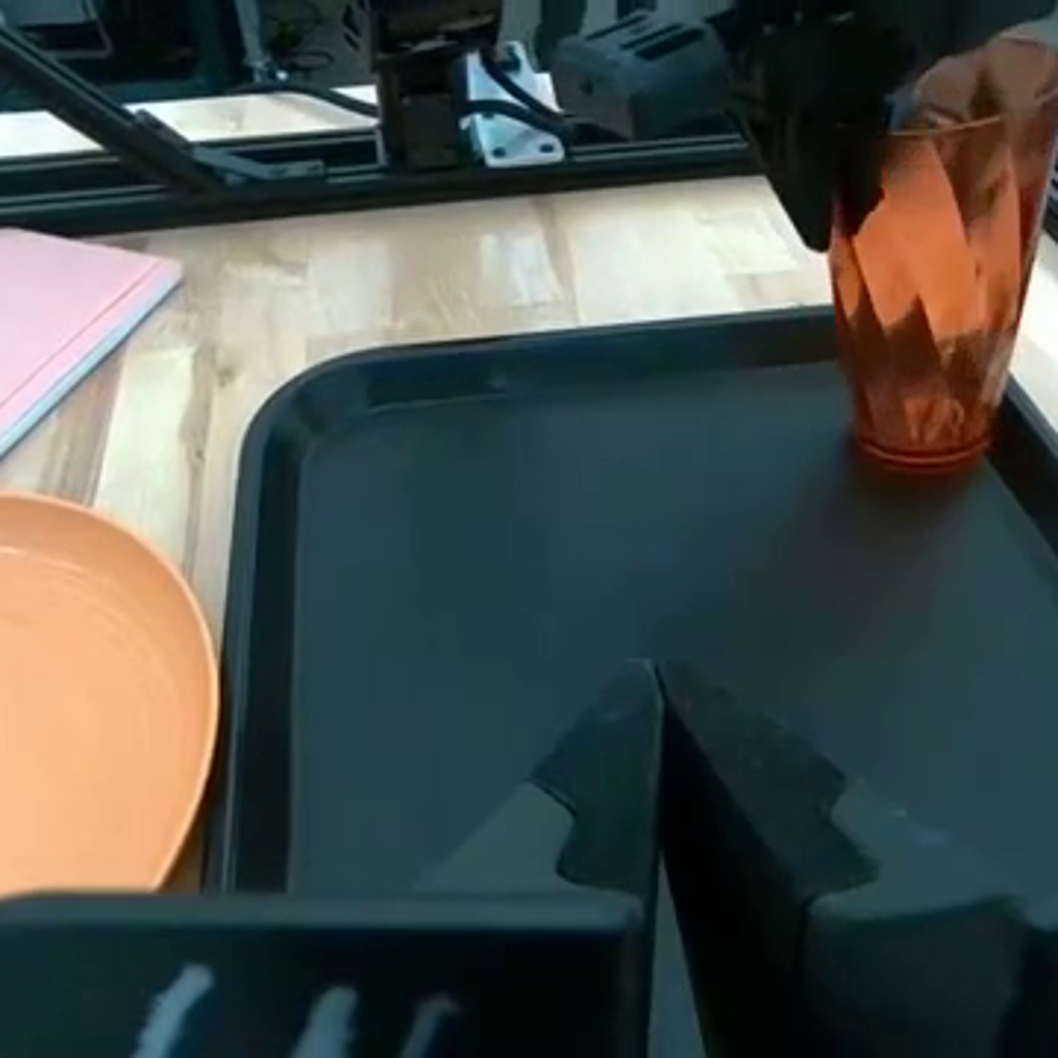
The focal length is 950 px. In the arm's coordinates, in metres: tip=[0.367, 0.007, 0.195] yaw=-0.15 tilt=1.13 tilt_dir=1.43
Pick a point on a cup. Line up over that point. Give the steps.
Cup: at (941, 265)
Going straight down, the gripper lands: below the picture
Gap right in the picture: about 0.129 m
Gap up in the picture: about 0.256 m
Picture right, in the arm's axes = (cos(yaw), sin(yaw)) = (cos(-0.15), sin(-0.15)) = (0.989, -0.149)
Picture up, in the arm's axes = (-sin(yaw), cos(yaw)) = (0.149, 0.989)
Move = gap right * picture right + gap up * picture up = 0.129 * (0.989, -0.149) + 0.256 * (0.149, 0.989) = (0.166, 0.234) m
New position = tip + move = (0.367, 0.007) + (0.166, 0.234) = (0.533, 0.241) m
Length of the move = sqrt(0.166^2 + 0.234^2) = 0.287 m
Lined up to begin with (within 0.02 m)? 0.287 >= 0.02, so no
